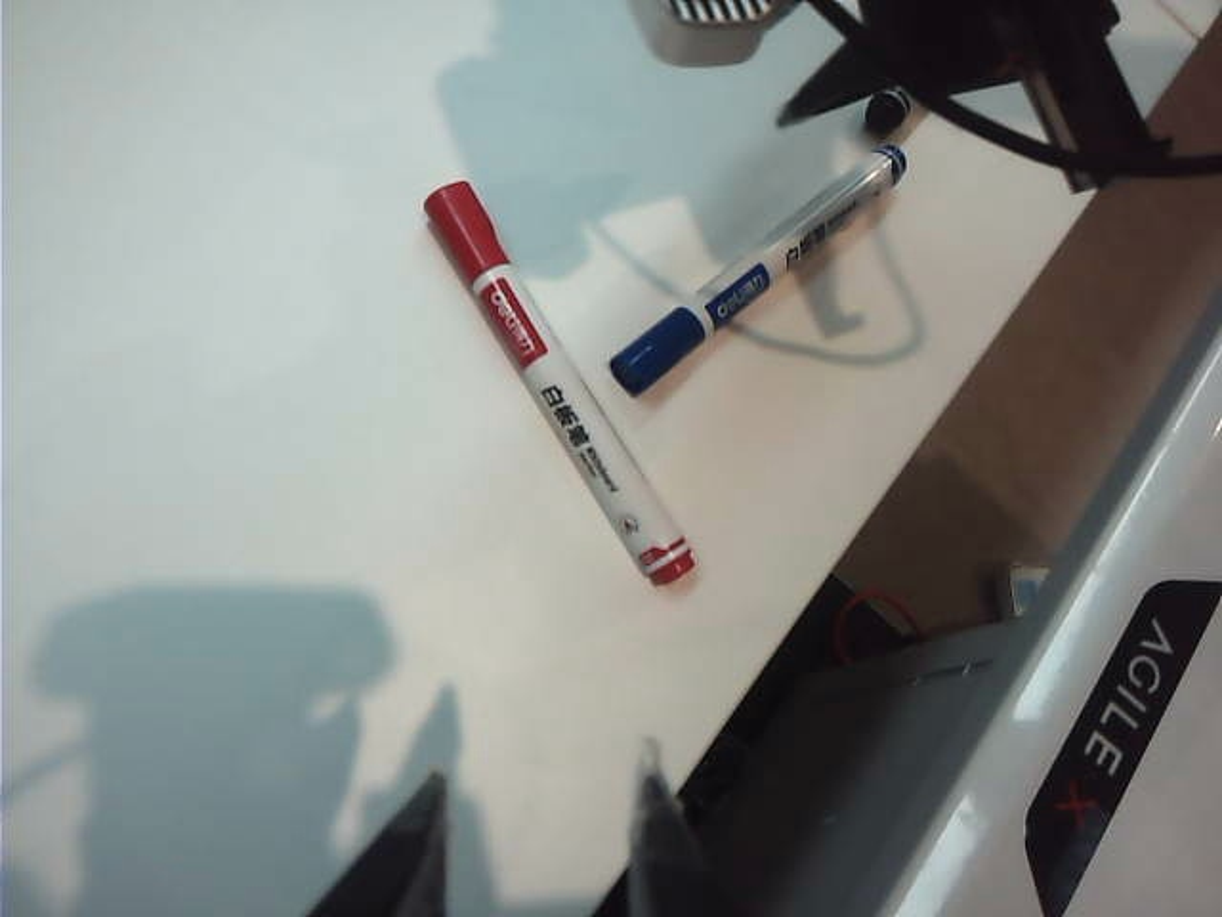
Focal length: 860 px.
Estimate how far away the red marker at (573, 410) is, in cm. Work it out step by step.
Physical size ≈ 14.3 cm
Opposite edges: (440, 190), (675, 579)
Size in pixels = √((675 - 440)² + (579 - 190)²) = 454 px
Distance from the camera = focal length × physical size / size in pixels = 860 × 14.3 / 454 = 27.1 cm
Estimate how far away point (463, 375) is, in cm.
27.5
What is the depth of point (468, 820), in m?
0.24
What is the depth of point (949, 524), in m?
1.13
